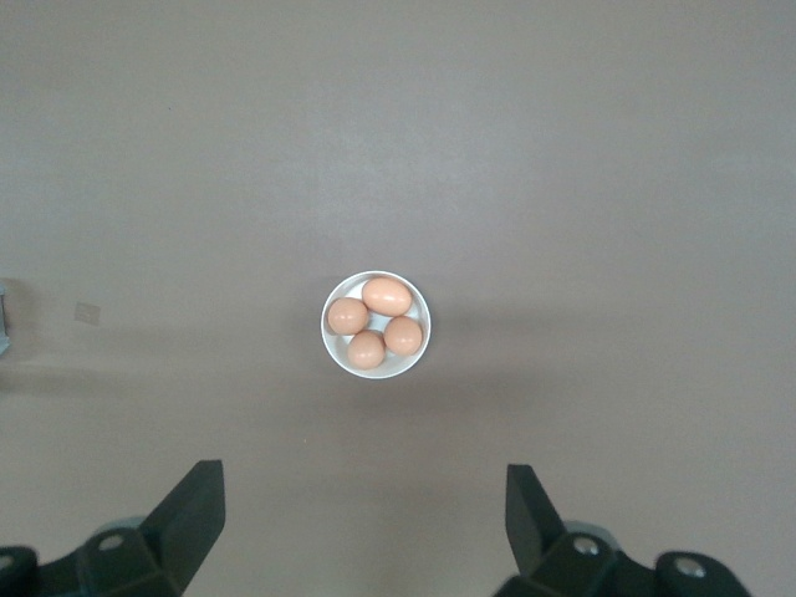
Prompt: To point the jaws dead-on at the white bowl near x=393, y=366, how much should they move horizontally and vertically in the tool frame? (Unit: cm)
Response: It's 0.6cm to the right and 5.7cm down.

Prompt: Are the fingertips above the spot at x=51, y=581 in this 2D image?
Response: Yes.

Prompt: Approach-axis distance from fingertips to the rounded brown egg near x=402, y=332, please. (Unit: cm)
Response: 36.1cm along the approach axis.

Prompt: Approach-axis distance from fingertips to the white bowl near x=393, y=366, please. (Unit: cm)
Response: 37.0cm along the approach axis.

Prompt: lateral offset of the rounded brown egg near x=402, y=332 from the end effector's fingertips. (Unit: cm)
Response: Looks like 1.6cm to the right.

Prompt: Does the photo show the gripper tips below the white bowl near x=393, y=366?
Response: Yes.

